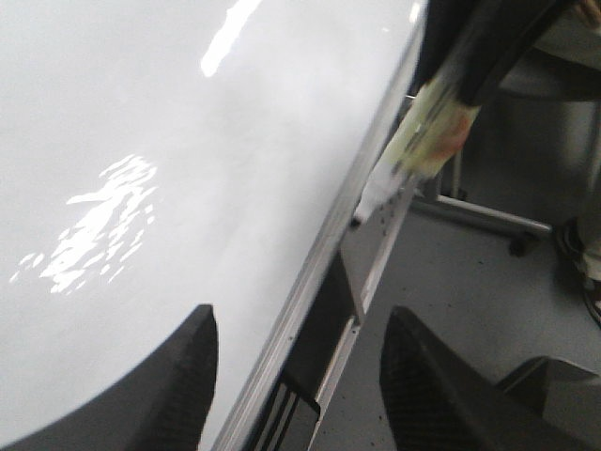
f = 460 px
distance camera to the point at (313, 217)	13.8 inches
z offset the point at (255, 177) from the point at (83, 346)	2.9 inches
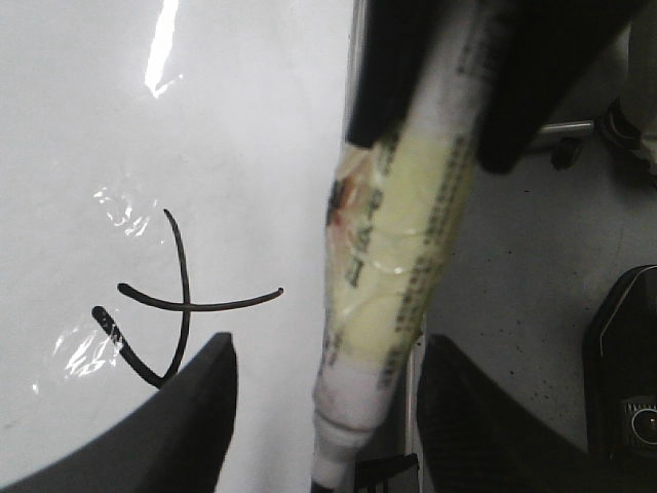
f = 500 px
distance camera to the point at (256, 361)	9.0 inches
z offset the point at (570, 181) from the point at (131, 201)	35.1 inches
